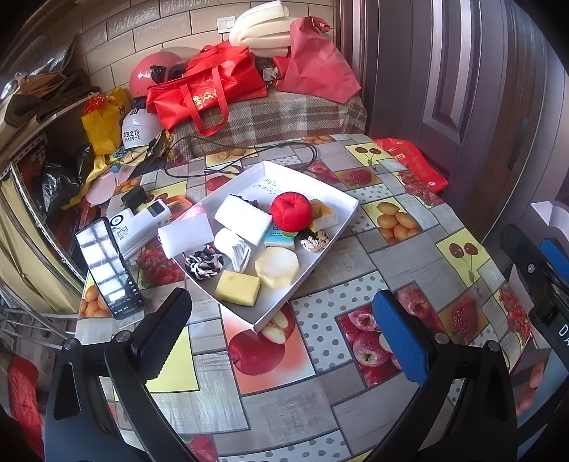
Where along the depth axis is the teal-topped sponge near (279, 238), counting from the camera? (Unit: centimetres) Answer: 36.0 centimetres
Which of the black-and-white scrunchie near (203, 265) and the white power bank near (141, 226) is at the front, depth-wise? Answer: the black-and-white scrunchie
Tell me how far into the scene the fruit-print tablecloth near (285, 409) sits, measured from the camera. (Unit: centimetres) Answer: 21.1 centimetres
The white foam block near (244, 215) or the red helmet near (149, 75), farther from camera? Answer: the red helmet
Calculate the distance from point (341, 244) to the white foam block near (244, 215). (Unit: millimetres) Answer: 181 millimetres
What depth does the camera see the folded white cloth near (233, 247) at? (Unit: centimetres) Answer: 32.7 centimetres
